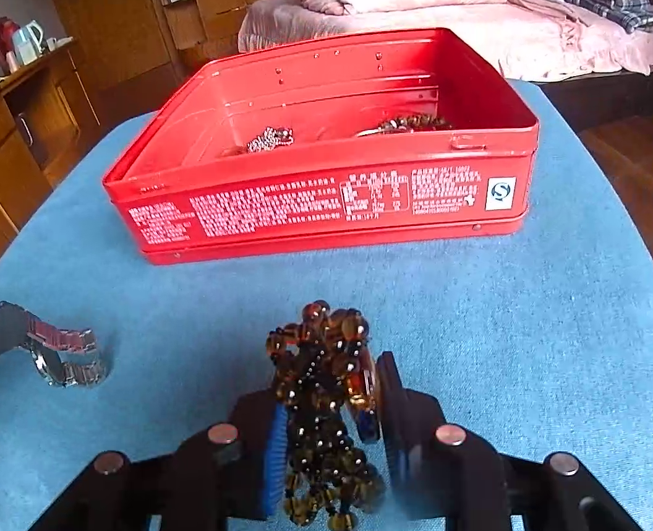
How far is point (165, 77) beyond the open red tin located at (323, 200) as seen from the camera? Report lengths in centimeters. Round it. The depth of point (165, 77) exceeds that of the open red tin located at (323, 200) by 265 cm.
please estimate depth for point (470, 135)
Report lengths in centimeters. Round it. In this image, the depth of point (470, 135) is roughly 16 cm.
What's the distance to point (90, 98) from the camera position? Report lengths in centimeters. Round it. Point (90, 98) has a depth from the camera of 186 cm.
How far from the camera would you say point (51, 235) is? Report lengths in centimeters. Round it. Seen from the camera, point (51, 235) lies at a depth of 31 cm.
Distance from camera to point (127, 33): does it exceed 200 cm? yes
